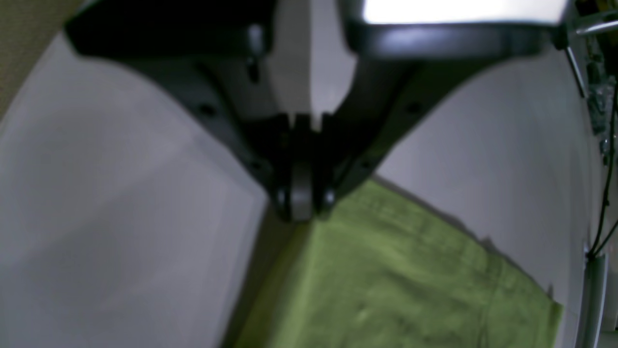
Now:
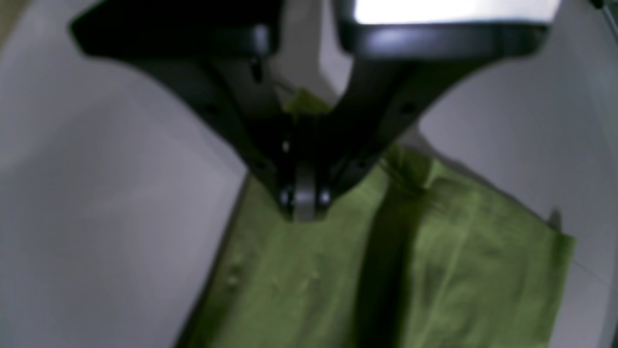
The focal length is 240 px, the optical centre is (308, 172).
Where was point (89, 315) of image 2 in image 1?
out of view
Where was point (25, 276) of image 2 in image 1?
out of view
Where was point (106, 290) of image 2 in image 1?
out of view
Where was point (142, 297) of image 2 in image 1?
out of view
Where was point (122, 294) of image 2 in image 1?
out of view
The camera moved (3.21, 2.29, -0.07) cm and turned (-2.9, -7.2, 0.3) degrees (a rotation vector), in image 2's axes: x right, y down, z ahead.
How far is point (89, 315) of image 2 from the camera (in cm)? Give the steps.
In image 1: out of view, so can't triangulate
Estimated depth ≈ 8.2 cm
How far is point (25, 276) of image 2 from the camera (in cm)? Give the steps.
In image 1: out of view, so can't triangulate
Estimated depth ≈ 7.6 cm
